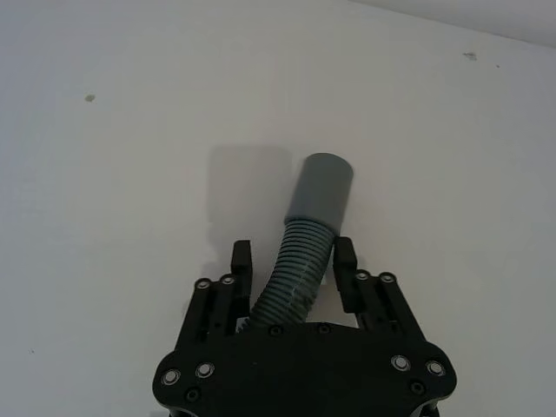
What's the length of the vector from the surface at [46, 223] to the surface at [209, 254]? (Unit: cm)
9.0 cm
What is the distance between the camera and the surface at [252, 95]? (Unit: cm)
22.8 cm
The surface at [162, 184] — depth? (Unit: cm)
19.4 cm
